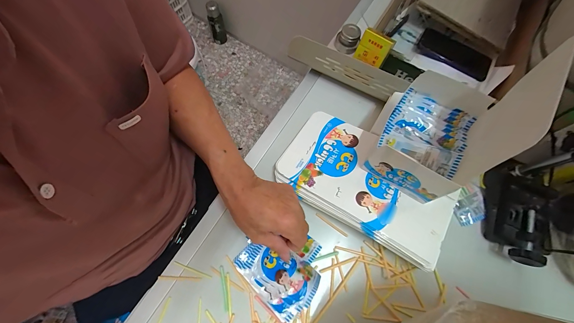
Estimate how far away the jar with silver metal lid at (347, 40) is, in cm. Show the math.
Endpoints: (353, 23), (342, 52)
True span ≈ 6.6 cm
Apparent span = √((353 - 342)² + (52 - 23)²) = 31 px
Focal length ≈ 240 px
Depth = focal length × true span / apparent span = 240 × 6.6 / 31 = 51.1 cm
